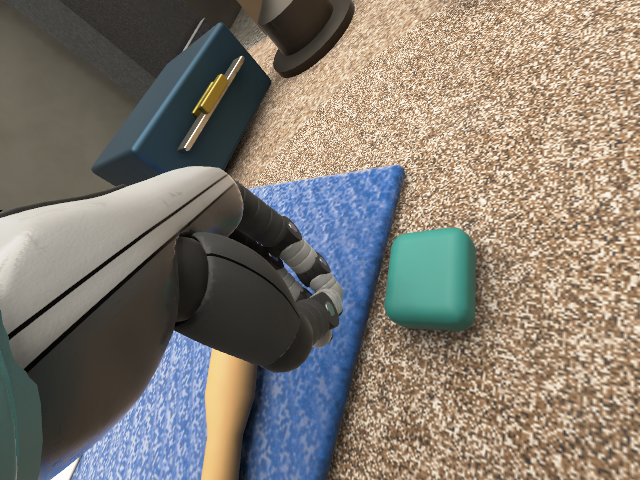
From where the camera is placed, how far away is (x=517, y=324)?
0.18m

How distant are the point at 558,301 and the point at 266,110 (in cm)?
45.3

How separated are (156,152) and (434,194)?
328mm

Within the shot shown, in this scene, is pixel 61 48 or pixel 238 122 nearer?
pixel 238 122

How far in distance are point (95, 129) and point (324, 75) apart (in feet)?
7.13

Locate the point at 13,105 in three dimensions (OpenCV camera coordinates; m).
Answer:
(-1.638, -0.719, 1.761)

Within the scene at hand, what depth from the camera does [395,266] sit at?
8.10 inches

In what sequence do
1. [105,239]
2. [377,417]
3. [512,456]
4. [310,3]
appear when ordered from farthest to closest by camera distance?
1. [310,3]
2. [377,417]
3. [512,456]
4. [105,239]

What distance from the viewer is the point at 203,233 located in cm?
9.0

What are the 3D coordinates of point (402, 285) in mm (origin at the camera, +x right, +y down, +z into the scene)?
(49, 27, 196)

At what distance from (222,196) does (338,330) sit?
0.486 ft

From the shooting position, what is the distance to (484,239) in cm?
20.9

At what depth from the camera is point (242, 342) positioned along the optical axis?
9.3 cm

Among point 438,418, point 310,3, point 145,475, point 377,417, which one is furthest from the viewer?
point 310,3

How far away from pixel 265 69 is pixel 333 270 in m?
0.47

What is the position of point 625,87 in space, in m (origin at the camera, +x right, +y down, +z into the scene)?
(0.183, -0.091, 0.198)

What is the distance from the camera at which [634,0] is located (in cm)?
21.8

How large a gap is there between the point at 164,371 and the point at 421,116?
35.2 cm

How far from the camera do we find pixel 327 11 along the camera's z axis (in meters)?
0.46

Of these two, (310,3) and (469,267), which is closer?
(469,267)

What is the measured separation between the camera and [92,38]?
1.68 meters

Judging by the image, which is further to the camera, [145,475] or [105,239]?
[145,475]

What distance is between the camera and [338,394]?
21.0 cm
